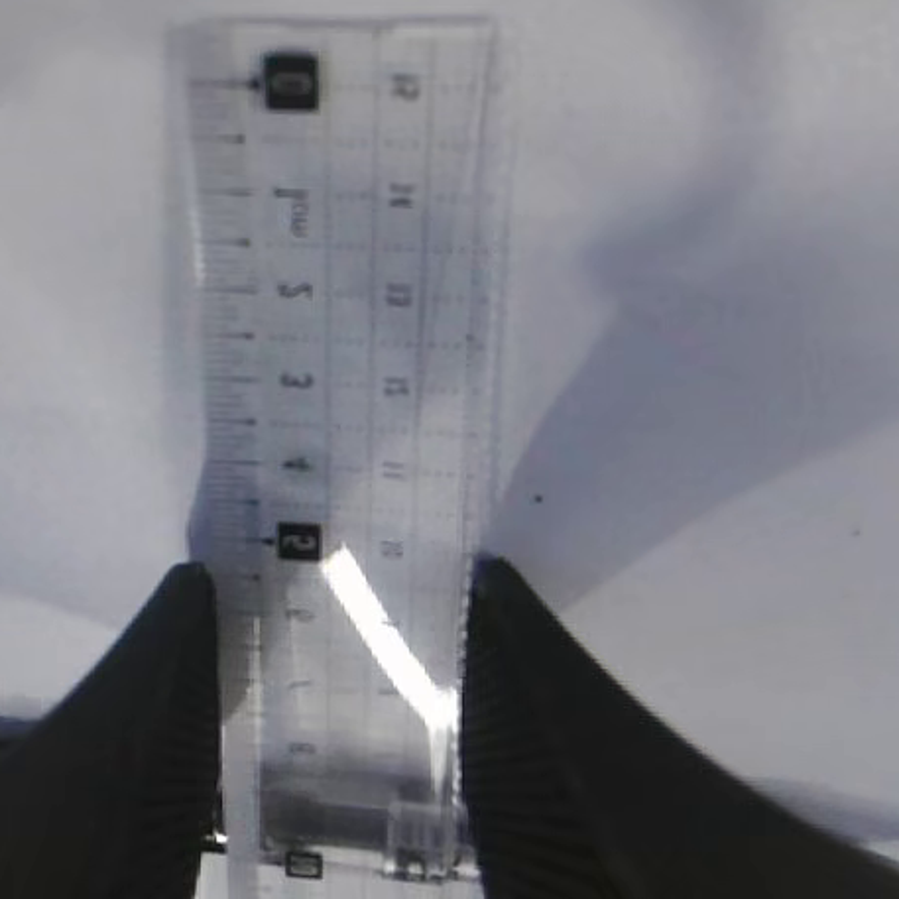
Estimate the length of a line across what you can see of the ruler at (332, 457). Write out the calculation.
Physical span ≈ 3.3 cm
Opposite edges: (208, 460), (493, 454)
Span in pixels = sqrt((493 - 208)^2 + (460 - 454)^2) = 285 px
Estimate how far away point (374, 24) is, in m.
0.087
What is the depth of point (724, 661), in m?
0.123
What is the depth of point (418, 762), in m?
0.127
